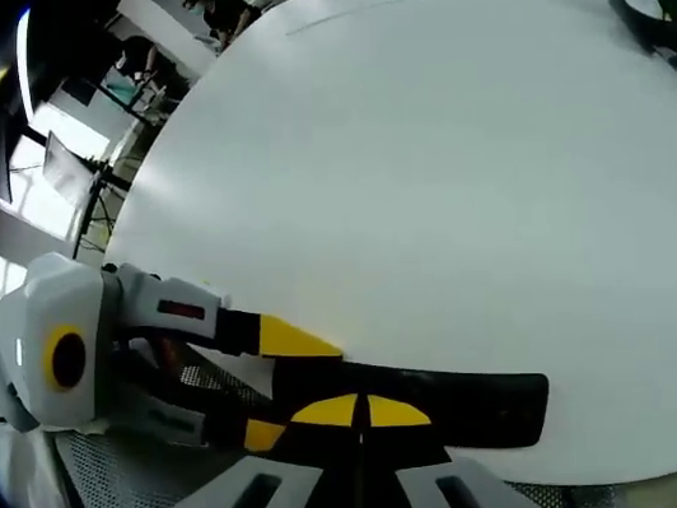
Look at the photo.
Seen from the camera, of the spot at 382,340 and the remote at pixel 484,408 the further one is the spot at 382,340.
